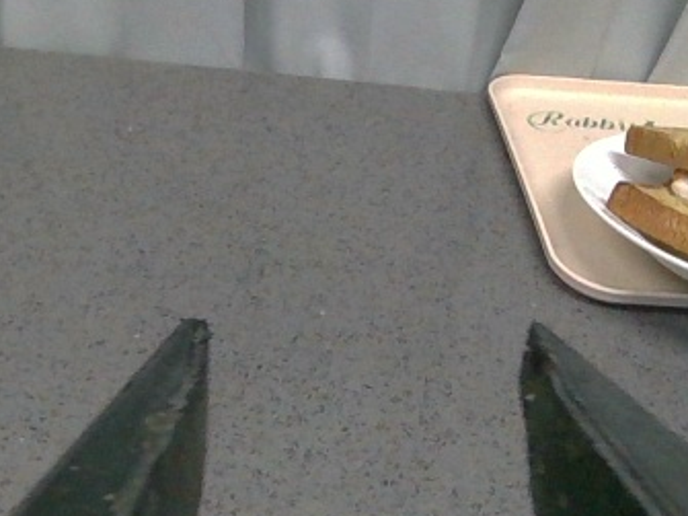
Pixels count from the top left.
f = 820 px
1. What's the distance from my viewpoint to the spot at (x=514, y=13) (inches)?
25.8 inches
2. How far does the spot at (x=241, y=186) lie from the point of view of this shot (inches)?
21.4 inches
3. Would you say the spot at (x=298, y=233) is behind the spot at (x=29, y=50), depth-wise, from the camera's view?
no
4. Along the viewing direction, how far away is the spot at (x=317, y=60) (inches)?
26.5 inches
5. which is nearer, the spot at (x=461, y=329) or the spot at (x=440, y=475)
the spot at (x=440, y=475)
